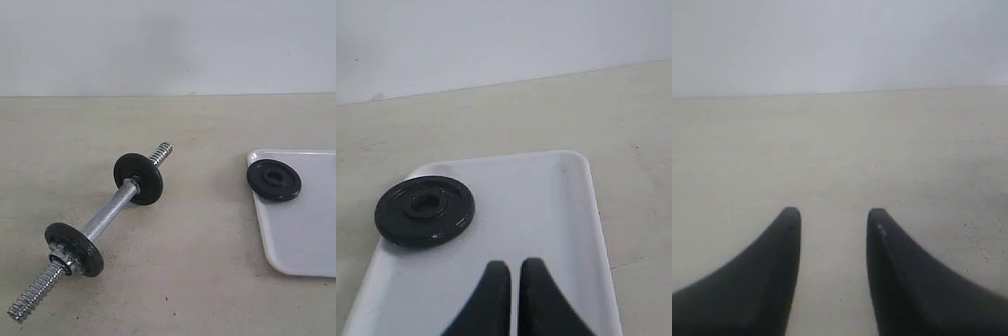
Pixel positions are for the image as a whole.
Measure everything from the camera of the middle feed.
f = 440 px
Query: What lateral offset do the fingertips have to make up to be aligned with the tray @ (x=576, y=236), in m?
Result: 0.055 right
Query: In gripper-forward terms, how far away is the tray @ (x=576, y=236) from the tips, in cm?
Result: 23.5
